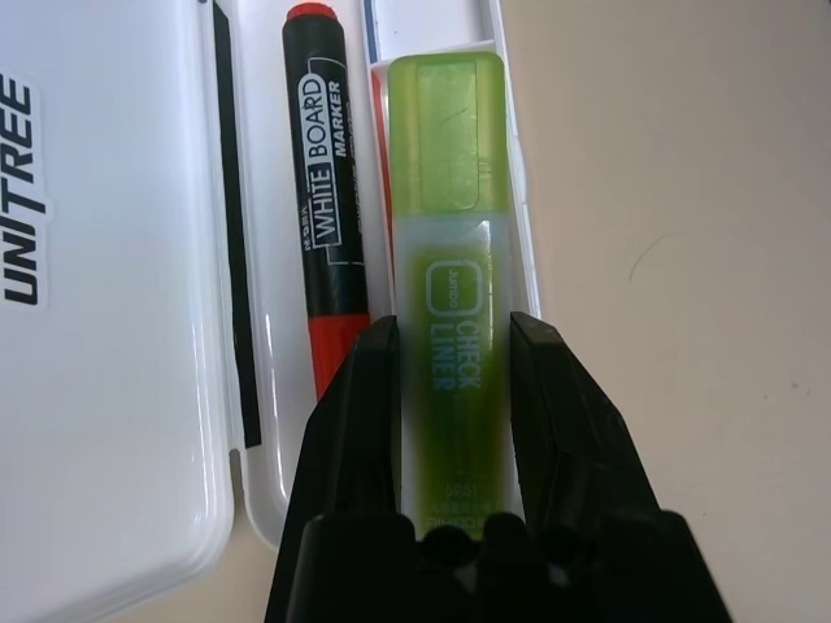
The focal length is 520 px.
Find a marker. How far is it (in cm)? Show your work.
Pixel: (313, 33)
Edge pixels: (297, 201), (358, 196)
Span in pixels = √((358 − 297)² + (201 − 196)²) = 61 px
Actual span ≈ 1.7 cm
Distance from the camera = focal length × actual span ÷ span in pixels = 520 × 1.7 ÷ 61 = 14.5 cm
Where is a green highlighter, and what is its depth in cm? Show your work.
Pixel: (448, 148)
Edge pixels: (396, 297), (509, 293)
Span in pixels = √((509 − 396)² + (297 − 293)²) = 113 px
Actual span ≈ 2.4 cm
Distance from the camera = focal length × actual span ÷ span in pixels = 520 × 2.4 ÷ 113 = 11.0 cm
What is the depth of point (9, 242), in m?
0.114
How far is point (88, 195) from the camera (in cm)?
12.8
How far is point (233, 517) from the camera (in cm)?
14.3
